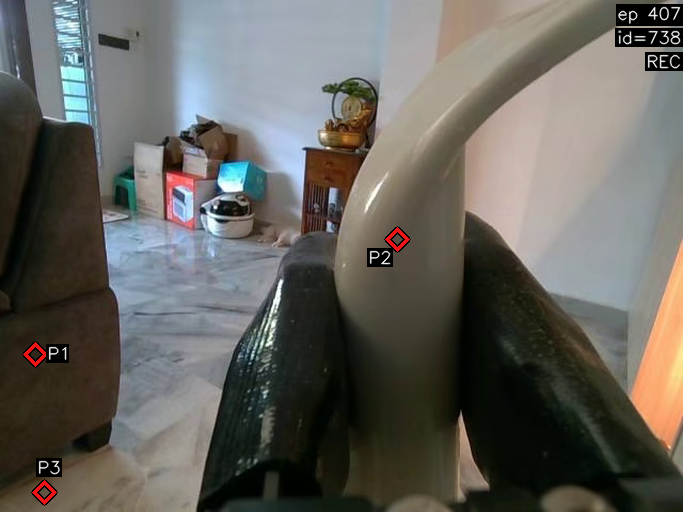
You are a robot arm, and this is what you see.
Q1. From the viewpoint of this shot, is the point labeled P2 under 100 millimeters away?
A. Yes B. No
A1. A

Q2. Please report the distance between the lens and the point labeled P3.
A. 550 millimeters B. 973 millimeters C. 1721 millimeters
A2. B

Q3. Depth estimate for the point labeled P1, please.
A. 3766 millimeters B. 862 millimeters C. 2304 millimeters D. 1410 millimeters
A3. B

